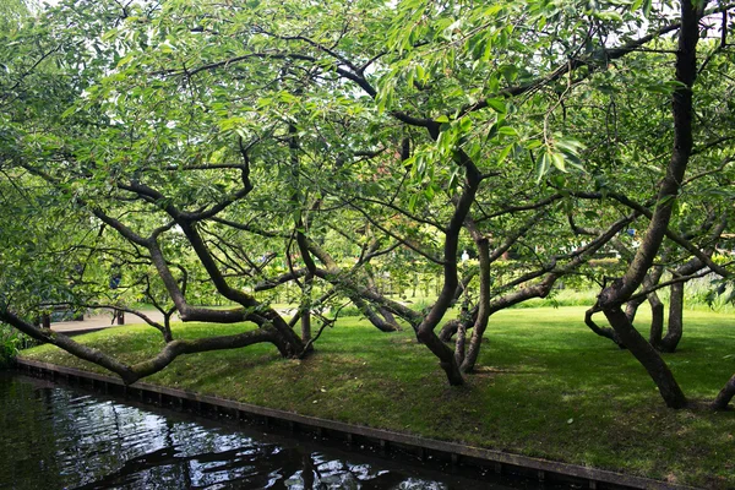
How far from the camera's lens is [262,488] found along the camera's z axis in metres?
8.80

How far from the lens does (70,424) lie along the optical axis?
12852 mm

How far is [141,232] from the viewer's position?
15.0 meters

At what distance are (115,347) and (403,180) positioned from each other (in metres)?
13.8

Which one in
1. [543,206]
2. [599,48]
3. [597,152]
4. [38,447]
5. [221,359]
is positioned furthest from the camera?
[221,359]

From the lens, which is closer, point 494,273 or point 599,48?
point 599,48

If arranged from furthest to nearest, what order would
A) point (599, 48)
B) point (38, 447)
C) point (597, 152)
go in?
point (38, 447) → point (597, 152) → point (599, 48)

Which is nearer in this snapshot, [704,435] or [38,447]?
[704,435]

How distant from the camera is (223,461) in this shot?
9992mm

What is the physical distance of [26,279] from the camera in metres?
9.62

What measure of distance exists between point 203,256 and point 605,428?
7597mm

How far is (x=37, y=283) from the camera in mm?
9609

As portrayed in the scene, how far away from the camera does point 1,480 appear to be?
30.9 feet

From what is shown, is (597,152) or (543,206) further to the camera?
(543,206)

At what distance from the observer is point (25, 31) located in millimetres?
7953

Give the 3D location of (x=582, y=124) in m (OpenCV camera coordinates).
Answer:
(2.95, -1.65, 8.11)

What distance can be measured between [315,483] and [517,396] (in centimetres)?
364

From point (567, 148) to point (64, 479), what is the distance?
9.56 metres

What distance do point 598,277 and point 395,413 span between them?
415 centimetres

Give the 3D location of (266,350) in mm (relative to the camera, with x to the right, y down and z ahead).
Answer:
(-2645, 2773, 15484)

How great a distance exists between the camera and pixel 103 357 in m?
11.4

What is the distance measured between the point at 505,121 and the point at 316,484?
6717 millimetres

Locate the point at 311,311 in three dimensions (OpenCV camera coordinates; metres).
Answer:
(-1.06, 1.26, 11.21)
